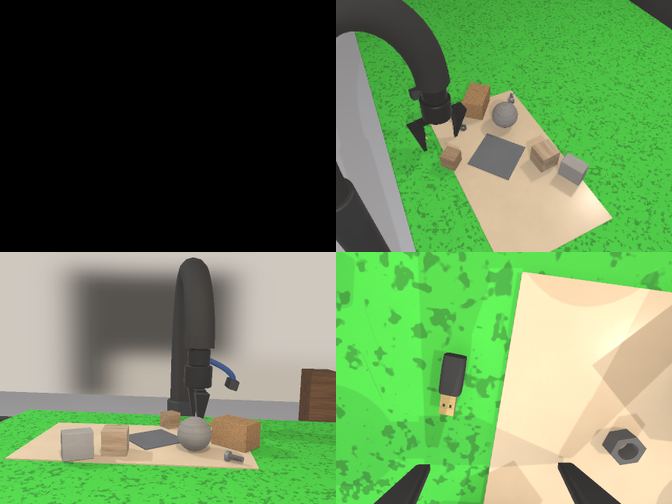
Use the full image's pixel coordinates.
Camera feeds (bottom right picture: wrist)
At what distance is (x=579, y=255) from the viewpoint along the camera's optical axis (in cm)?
8.6

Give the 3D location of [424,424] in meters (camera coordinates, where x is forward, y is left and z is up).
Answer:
(0.107, 0.049, -0.028)

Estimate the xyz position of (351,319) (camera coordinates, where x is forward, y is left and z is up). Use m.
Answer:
(0.088, 0.079, 0.030)

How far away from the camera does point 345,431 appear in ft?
0.348

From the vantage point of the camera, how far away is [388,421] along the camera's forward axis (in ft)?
0.345

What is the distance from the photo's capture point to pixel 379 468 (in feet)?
0.376

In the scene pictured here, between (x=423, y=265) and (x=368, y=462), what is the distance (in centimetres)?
12.4

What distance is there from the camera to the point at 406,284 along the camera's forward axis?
85mm

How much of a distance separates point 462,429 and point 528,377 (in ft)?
0.166

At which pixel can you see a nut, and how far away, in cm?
(628,450), 11.0 cm

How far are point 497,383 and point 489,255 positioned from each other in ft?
0.205

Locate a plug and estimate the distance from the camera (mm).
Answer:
[451, 382], 90 mm

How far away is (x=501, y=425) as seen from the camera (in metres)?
0.106

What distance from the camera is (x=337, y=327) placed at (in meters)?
0.089

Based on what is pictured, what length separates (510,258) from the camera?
0.277 ft

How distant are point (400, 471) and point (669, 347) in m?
0.169
